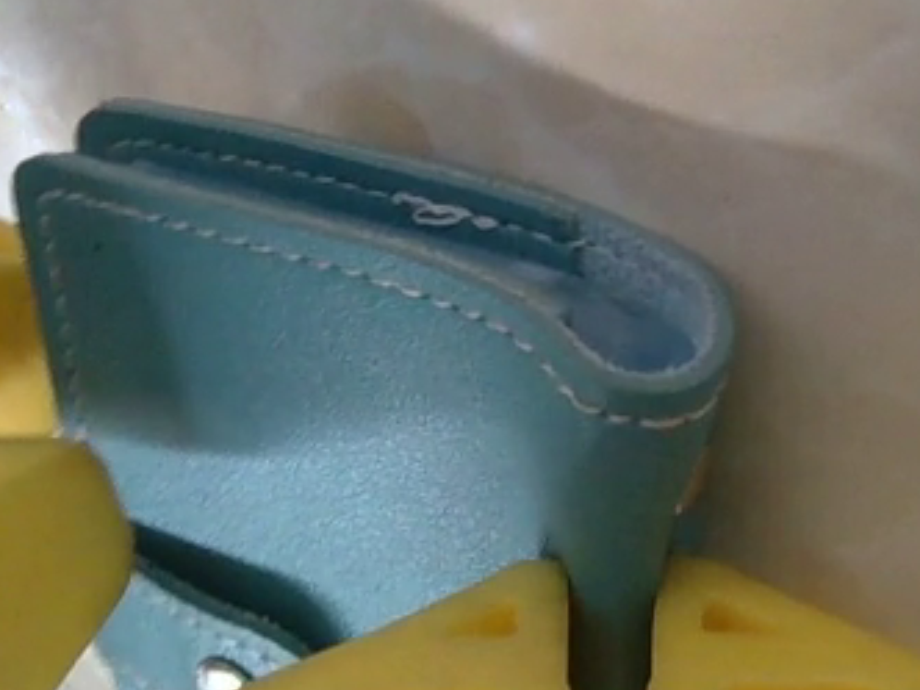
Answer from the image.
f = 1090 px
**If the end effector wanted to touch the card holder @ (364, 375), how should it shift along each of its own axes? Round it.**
2 cm left, then 2 cm up, then 1 cm forward

